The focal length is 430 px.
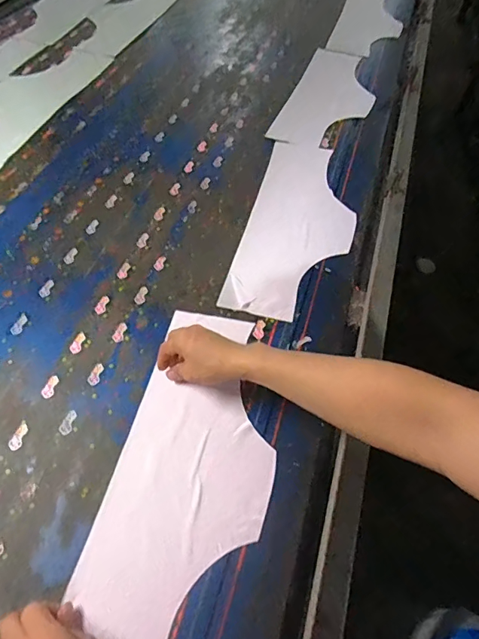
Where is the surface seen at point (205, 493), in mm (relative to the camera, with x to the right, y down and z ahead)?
(-41, 213, 526)

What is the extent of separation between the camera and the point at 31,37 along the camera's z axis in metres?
1.205

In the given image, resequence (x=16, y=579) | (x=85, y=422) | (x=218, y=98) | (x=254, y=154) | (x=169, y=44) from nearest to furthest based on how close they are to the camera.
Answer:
(x=16, y=579), (x=85, y=422), (x=254, y=154), (x=218, y=98), (x=169, y=44)

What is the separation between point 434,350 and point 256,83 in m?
1.312

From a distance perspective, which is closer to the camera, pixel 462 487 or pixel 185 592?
pixel 462 487

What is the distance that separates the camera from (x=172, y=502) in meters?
0.512

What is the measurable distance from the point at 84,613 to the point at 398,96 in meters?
1.182

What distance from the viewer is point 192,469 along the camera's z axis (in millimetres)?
540

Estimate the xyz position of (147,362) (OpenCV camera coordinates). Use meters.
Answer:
(-0.135, 0.063, 0.625)

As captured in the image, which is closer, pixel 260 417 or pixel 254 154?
pixel 260 417

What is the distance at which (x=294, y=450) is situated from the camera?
56.1 centimetres

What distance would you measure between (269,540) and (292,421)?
0.481 feet

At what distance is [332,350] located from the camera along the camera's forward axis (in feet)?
2.143

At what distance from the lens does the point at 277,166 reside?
2.917ft

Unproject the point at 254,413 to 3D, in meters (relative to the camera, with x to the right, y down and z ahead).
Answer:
(0.020, 0.128, 0.586)

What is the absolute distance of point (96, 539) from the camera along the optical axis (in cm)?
48.4

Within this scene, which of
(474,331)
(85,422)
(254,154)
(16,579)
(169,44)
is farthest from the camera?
(474,331)

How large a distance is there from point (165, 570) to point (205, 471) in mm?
116

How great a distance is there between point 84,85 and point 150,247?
603 mm

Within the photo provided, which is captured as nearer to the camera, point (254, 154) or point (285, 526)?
point (285, 526)

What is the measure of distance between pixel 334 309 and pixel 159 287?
291 mm

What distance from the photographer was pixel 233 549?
0.493 metres

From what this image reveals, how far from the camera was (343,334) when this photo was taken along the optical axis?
0.680m
